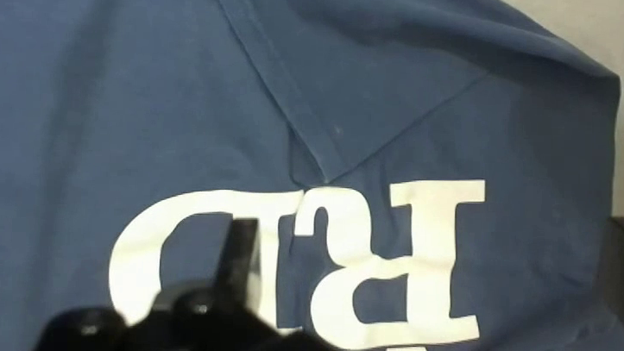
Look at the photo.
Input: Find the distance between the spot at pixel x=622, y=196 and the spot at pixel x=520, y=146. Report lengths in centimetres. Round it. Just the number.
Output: 8
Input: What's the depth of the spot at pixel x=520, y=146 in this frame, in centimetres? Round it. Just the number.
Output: 41
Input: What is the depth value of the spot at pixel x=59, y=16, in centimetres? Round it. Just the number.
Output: 38
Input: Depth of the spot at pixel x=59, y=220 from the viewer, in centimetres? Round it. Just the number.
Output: 39
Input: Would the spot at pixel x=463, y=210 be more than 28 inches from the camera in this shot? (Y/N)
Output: N
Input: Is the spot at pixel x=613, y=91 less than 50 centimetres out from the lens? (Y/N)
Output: Y
